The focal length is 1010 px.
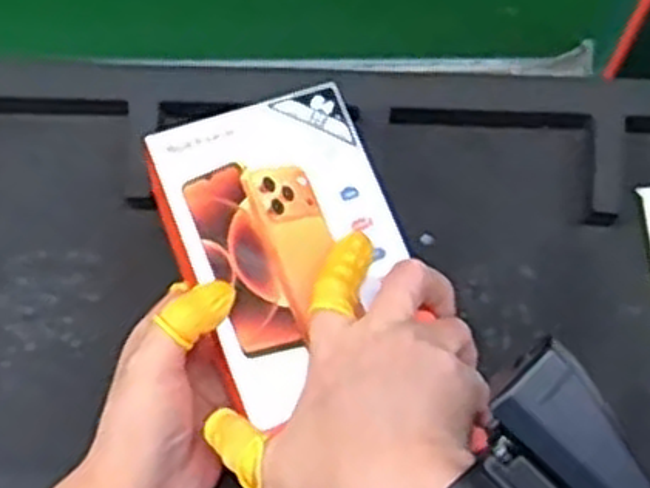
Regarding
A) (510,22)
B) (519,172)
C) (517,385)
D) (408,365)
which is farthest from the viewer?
(510,22)

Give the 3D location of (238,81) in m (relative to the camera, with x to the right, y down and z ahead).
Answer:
(-0.043, -0.081, 0.511)

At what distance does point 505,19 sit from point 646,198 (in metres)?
0.212

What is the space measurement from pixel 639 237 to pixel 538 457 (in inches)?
8.20

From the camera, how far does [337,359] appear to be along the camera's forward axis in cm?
38.8

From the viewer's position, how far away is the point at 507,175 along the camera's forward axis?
512mm

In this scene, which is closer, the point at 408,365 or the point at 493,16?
the point at 408,365

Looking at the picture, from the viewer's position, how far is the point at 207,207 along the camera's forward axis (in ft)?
1.445

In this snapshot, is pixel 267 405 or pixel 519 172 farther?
pixel 519 172

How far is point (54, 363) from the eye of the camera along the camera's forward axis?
496 millimetres

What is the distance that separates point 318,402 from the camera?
37.9 centimetres

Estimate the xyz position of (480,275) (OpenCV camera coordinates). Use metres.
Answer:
(0.077, 0.016, 0.500)

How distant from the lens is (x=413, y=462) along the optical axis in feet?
1.089

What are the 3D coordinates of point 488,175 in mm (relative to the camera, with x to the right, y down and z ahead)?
(82, -34, 512)

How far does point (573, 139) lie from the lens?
511 millimetres

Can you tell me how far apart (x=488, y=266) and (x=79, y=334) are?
207 millimetres

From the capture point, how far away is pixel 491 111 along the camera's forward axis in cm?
50.7

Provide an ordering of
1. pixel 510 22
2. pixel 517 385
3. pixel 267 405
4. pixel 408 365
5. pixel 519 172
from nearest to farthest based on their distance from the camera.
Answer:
pixel 517 385, pixel 408 365, pixel 267 405, pixel 519 172, pixel 510 22

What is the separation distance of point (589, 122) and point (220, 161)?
0.606ft

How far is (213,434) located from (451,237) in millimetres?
167

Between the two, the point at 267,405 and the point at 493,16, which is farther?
the point at 493,16

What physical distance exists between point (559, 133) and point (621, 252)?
0.067 meters

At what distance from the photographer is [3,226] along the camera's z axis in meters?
0.510
